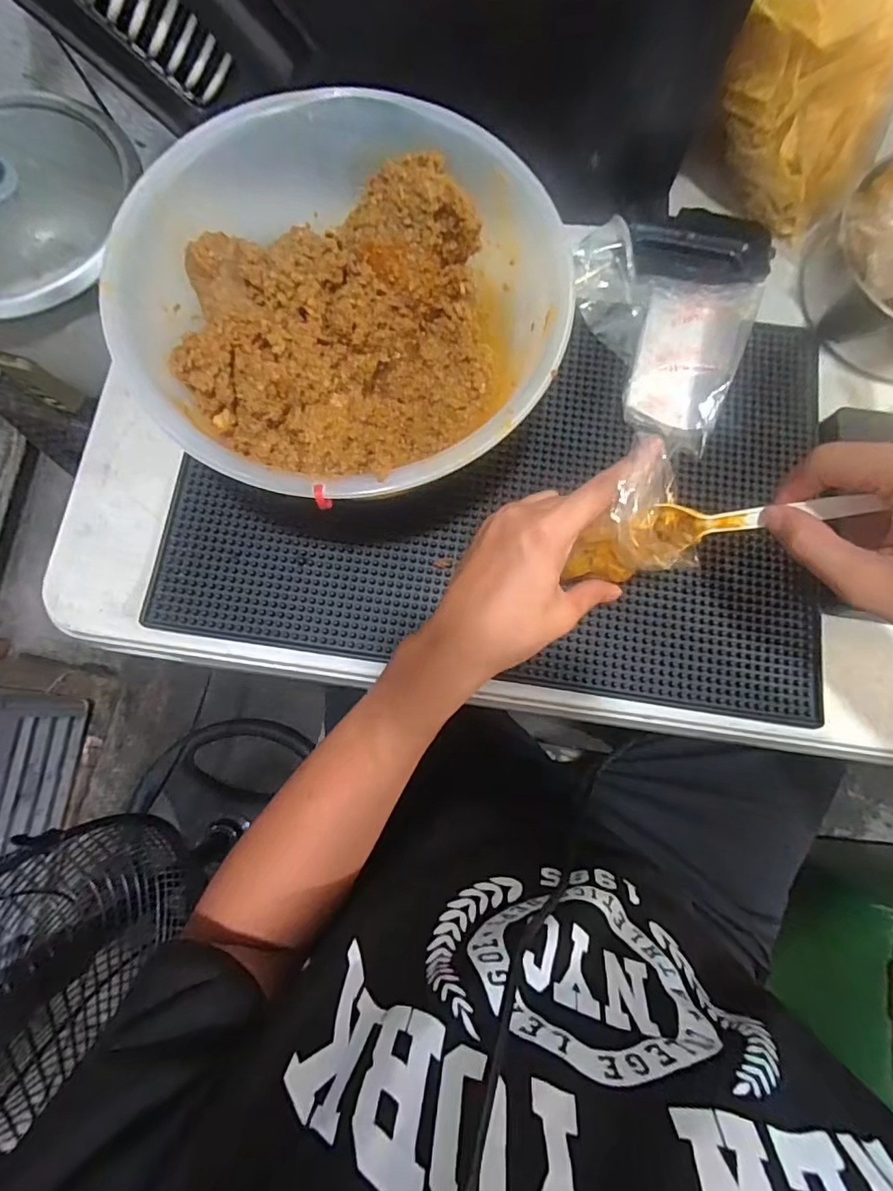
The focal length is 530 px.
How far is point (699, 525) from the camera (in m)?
0.277
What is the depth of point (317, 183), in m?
0.266
